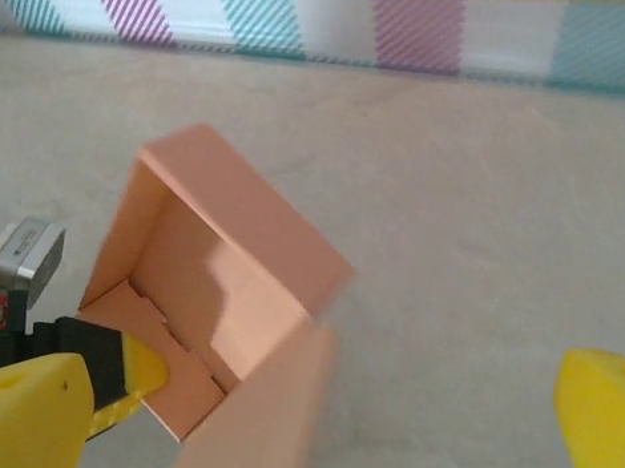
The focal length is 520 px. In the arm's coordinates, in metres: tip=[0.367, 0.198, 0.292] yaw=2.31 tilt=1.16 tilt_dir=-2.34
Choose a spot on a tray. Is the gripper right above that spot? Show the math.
Tray: pixel (220, 261)
Going straight down, the gripper lands: below the picture
Error right in the picture ≈ -0.071 m
Error up in the picture ≈ 0.112 m
Picture right, in the arm's axes = (cos(yaw), sin(yaw)) = (cos(2.31), sin(2.31)) = (-0.674, 0.739)
Picture up, in the arm's axes = (-sin(yaw), cos(yaw)) = (-0.739, -0.674)
Move = error right * picture right + error up * picture up = -0.071 * (-0.674, 0.739) + 0.112 * (-0.739, -0.674) = (-0.035, -0.128) m
Goal = tip + move = (0.367, 0.198) + (-0.035, -0.128) = (0.332, 0.070) m
Distance to move = sqrt((-0.035)^2 + (-0.128)^2) = 0.133 m
Lined up (within 0.02 m)? 0.133 >= 0.02, so no
